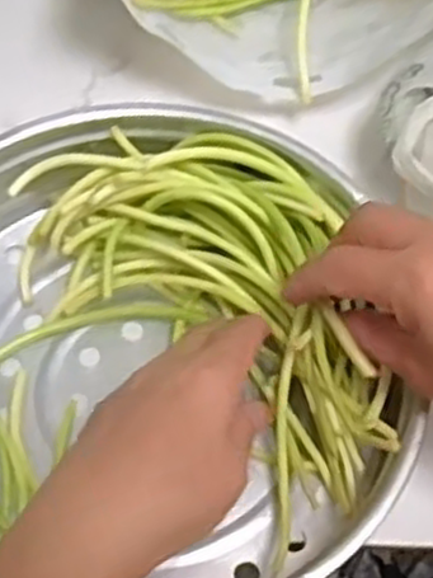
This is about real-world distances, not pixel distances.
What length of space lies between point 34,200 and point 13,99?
10.1cm

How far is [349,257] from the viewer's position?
363 millimetres

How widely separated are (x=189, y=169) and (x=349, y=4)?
0.20 meters

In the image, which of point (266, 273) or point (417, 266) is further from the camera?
point (266, 273)

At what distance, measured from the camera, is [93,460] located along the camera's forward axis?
0.32 meters

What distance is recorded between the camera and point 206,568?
419mm

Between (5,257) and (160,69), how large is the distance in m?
0.16

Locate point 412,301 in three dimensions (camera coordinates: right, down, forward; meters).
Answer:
(0.074, 0.005, 0.342)

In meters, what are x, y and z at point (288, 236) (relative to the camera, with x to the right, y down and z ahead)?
(0.035, -0.025, 0.439)

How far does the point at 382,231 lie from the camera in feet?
1.22

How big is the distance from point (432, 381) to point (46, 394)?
0.655 ft

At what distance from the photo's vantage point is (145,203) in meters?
0.46

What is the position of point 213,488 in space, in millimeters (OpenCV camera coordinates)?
(-1, 71, 324)

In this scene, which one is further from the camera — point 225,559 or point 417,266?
point 225,559

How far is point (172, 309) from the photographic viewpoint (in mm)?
473

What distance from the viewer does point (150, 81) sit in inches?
22.26

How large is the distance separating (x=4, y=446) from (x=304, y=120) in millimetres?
261

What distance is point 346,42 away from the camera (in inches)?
22.18

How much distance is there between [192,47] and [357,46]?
103 millimetres

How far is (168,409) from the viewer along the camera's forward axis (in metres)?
0.33
